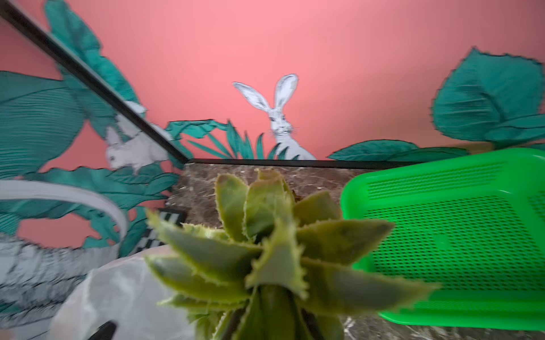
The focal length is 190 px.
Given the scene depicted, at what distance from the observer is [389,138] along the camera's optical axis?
19.67 inches

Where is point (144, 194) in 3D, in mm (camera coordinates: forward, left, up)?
(754, 495, -74)

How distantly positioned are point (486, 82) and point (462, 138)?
14.1 centimetres

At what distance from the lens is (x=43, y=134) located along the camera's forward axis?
1.661ft

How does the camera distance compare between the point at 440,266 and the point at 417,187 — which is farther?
the point at 417,187

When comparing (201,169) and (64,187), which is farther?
(201,169)

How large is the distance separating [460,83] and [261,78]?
0.390 metres

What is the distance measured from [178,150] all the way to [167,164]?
79 mm

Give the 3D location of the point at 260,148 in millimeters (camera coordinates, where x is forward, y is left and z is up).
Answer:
(686, 33, 88)

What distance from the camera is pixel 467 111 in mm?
388

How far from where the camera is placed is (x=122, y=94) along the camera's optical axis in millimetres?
636

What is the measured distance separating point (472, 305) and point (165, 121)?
3.018ft

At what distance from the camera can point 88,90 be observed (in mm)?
591

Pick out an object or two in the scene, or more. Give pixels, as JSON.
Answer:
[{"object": "green mesh basket", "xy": [456, 235]}]

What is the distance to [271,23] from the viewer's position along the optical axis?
35.5 centimetres

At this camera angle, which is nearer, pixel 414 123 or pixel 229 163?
pixel 414 123

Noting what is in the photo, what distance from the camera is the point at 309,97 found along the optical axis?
18.29 inches

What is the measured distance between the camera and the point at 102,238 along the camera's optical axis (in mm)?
632
